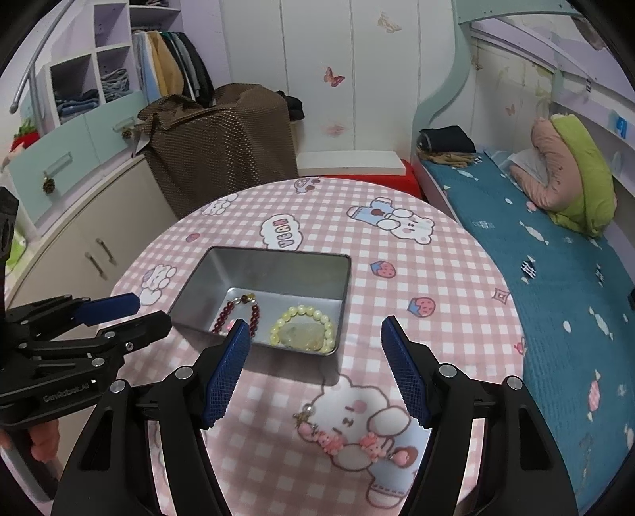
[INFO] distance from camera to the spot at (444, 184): 102.3 cm
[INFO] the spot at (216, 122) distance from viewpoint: 70.4 cm
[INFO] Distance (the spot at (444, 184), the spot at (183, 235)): 112.2 cm
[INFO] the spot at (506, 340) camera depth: 19.3 cm
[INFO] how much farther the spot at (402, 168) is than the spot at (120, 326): 111.7 cm
